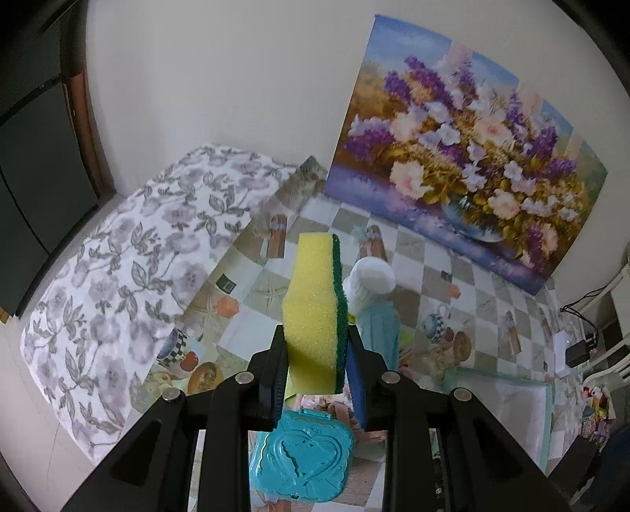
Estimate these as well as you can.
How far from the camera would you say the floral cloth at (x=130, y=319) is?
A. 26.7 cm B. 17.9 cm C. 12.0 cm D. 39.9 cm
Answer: A
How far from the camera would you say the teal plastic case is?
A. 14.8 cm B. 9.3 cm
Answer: A
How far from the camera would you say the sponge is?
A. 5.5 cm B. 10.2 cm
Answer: B
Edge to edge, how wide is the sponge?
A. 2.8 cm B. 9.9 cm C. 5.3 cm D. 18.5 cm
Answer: A
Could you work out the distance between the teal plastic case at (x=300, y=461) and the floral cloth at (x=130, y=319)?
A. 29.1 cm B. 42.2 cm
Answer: A
